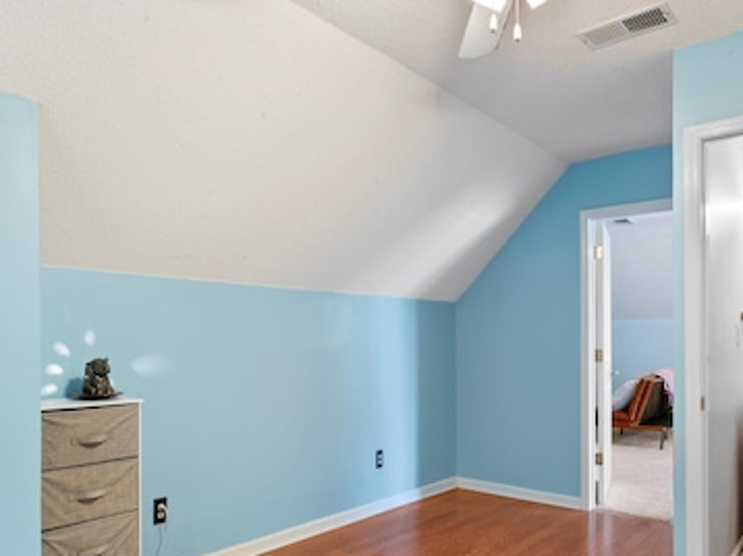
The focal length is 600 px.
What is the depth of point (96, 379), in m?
2.54
